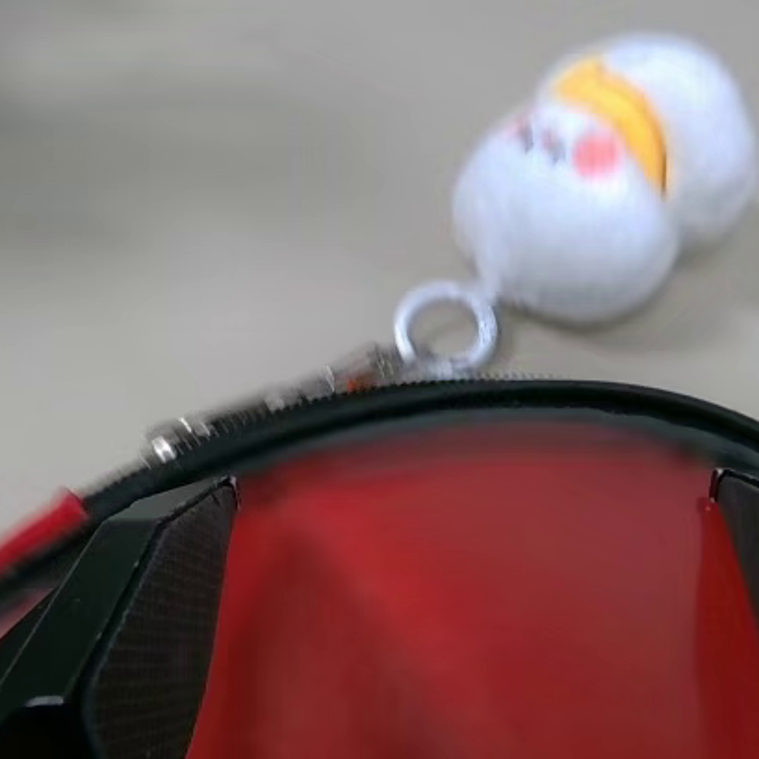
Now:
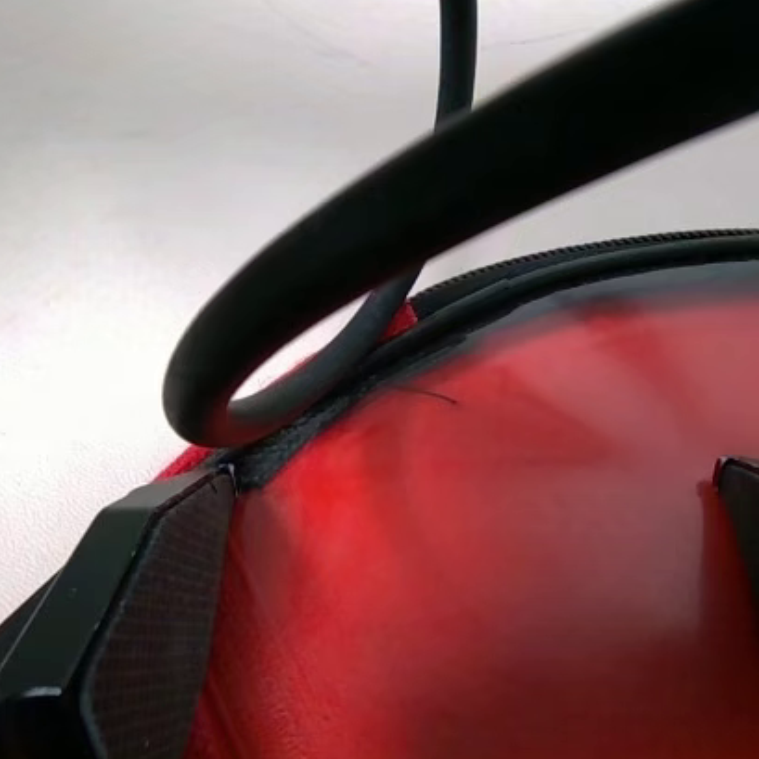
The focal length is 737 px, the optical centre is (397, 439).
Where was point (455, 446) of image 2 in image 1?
hidden
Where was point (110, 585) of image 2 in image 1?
on the gripper
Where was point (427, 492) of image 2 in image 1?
hidden
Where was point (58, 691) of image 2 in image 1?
on the gripper
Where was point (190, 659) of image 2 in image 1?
on the gripper
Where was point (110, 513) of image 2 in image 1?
on the gripper
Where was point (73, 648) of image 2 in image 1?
on the gripper
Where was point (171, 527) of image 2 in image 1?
on the gripper
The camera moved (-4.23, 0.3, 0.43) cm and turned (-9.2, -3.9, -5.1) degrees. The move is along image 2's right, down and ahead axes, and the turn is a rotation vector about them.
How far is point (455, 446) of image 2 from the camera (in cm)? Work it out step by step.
Same point in image 1: hidden, so can't triangulate
Depth by eye ≈ 10.7 cm
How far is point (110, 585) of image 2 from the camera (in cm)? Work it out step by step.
Same point in image 1: it moves with the camera, so can't triangulate
Depth by eye ≈ 6.6 cm
